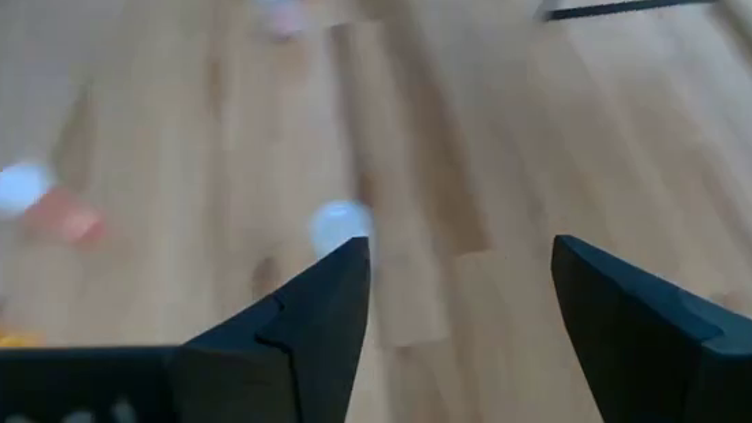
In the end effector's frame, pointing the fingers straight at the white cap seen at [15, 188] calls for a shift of 29.7 centimetres to the left and 5.8 centimetres down.
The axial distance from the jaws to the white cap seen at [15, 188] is 18.6 centimetres.
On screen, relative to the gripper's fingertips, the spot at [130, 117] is higher.
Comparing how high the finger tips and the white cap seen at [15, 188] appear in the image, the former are lower.
